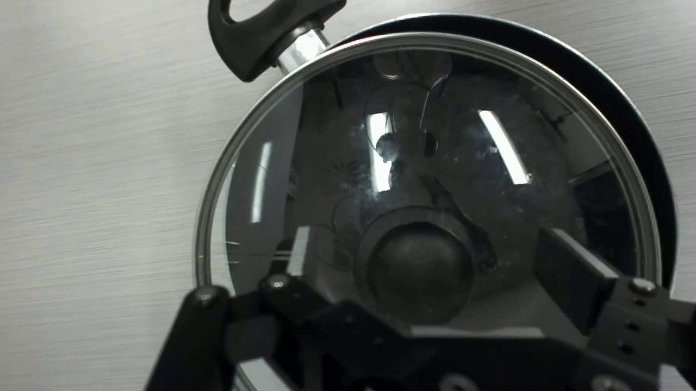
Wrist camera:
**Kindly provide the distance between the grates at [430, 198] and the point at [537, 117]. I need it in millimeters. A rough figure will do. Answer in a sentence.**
I can't see the grates here.

**At which pixel can you see the pot, and how far away, in millimeters?**
[650, 146], 197 millimetres

